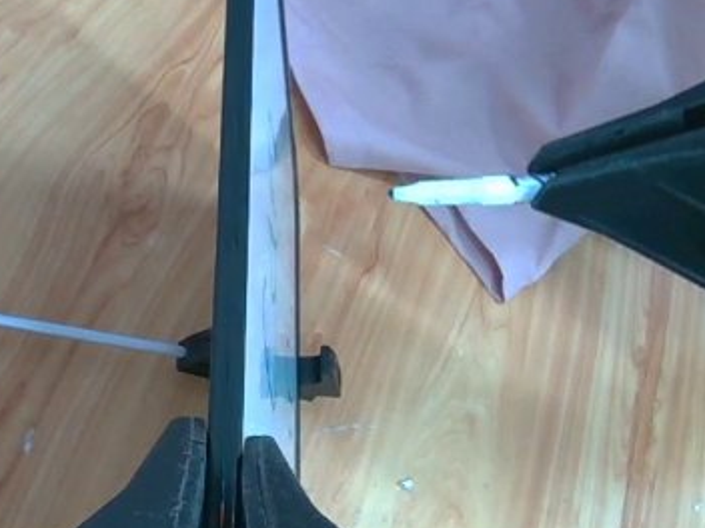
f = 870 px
Query: Depth reading at point (x=417, y=87), in centimeters? Tell me briefly.
Result: Close to 48.7 centimeters.
Query: What's the z-distance of point (x=351, y=457) from the camera, in centimeters? Tell me briefly.
Result: About 38.5 centimeters from the camera.
Query: At what distance from the camera does point (x=557, y=399) appear, in centimeters? Answer in a sentence.
Result: It's about 47.1 centimeters away.
Query: Tell me which of point (x=231, y=479) and point (x=45, y=109) sits nearer to the lens. Answer in a sentence.
Result: Point (x=231, y=479) sits closer.
Query: Guess how far point (x=3, y=187) is from the lens. Give it in centimeters. Tell me briefly.
Result: Roughly 34.7 centimeters from the viewpoint.
Query: How far is point (x=3, y=187) located from point (x=351, y=457), in centimeters? Tell me briefly.
Result: Roughly 19.1 centimeters.
Query: 40 centimeters — is point (x=227, y=105) closer than that to the camera? Return a boolean.
Result: True
